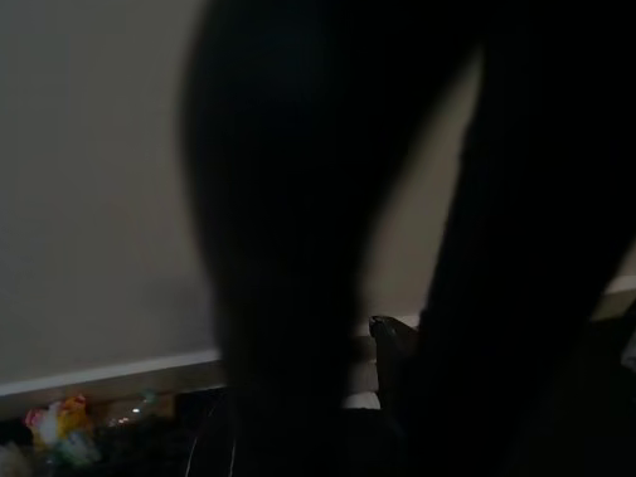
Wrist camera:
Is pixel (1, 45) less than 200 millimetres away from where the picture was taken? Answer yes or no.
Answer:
No.
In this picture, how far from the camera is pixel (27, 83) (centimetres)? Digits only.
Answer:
34.6
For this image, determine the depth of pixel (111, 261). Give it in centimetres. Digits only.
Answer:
50.1
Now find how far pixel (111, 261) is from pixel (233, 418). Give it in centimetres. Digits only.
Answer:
43.1
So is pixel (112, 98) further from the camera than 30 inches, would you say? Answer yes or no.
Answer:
No.
